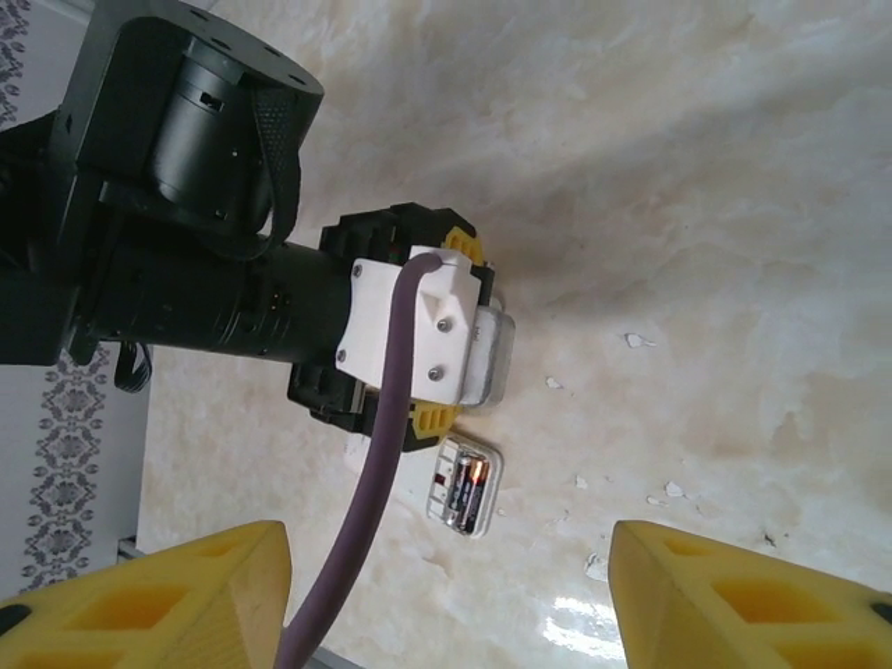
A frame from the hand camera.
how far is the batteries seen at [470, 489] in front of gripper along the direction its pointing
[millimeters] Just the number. 180
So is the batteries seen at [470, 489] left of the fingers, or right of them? right
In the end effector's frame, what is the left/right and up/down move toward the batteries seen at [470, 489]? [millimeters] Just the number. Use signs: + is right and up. 14, -144
